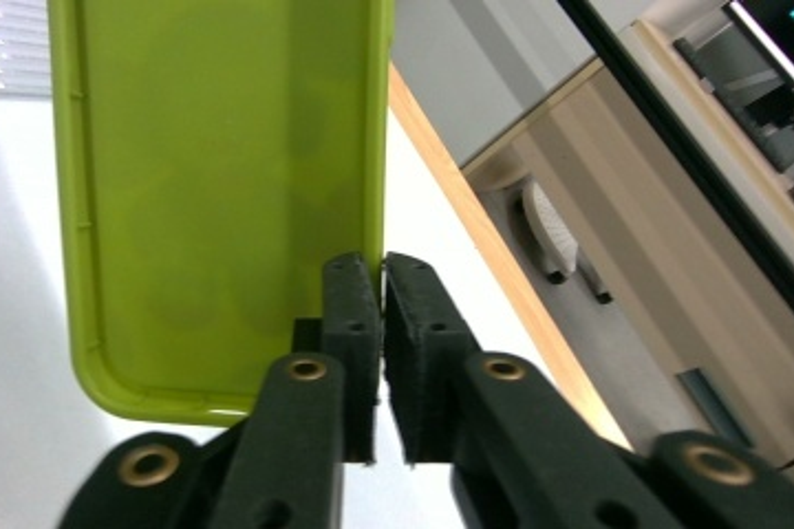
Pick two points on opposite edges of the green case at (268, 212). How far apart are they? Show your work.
True size ≈ 7.6 cm
Edges: (62, 212), (380, 212)
Size in pixels = 380 - 62 = 318 px
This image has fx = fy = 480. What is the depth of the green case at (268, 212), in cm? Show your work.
Depth = focal length · true size / size in pixels = 480 · 7.6 / 318 = 11.5 cm
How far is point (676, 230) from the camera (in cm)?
118.4
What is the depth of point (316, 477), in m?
0.049
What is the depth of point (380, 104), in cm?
10.2
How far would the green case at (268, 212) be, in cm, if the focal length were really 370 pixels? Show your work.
Depth = focal length · true size / size in pixels = 370 · 7.6 / 318 = 8.8 cm
